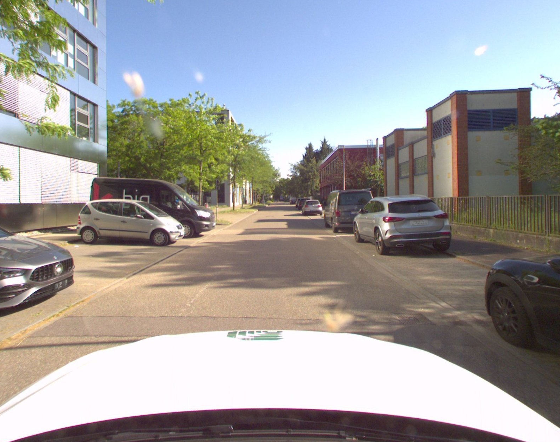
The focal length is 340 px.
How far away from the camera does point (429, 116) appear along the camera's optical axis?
19496 mm

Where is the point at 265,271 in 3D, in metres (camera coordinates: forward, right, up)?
(7.29, -0.35, -1.04)

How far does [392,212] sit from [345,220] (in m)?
6.09

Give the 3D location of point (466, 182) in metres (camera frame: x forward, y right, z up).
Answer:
(16.59, 8.50, 1.79)

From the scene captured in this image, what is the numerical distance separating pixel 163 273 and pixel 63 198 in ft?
37.8

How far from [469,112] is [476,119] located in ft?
1.46

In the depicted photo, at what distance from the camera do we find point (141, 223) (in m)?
11.6

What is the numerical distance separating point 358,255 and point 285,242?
3.08 m

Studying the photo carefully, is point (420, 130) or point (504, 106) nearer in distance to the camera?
point (504, 106)

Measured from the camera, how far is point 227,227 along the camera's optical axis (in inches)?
744

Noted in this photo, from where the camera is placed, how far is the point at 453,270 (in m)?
7.53

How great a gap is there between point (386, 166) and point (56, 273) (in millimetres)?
25917

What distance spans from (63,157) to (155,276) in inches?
481

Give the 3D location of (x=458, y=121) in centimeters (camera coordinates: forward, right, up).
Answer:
(1645, 819, 461)

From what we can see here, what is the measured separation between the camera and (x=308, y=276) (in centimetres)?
690

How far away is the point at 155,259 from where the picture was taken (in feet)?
29.4

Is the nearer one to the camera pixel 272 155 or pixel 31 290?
pixel 31 290

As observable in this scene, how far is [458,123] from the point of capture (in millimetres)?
16473

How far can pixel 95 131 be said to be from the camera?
59.4ft

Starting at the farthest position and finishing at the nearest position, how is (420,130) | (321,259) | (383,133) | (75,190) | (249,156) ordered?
1. (249,156)
2. (383,133)
3. (420,130)
4. (75,190)
5. (321,259)

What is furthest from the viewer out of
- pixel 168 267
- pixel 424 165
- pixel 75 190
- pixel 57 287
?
pixel 424 165

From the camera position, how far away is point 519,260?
3922mm

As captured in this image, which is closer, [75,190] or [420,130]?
[75,190]
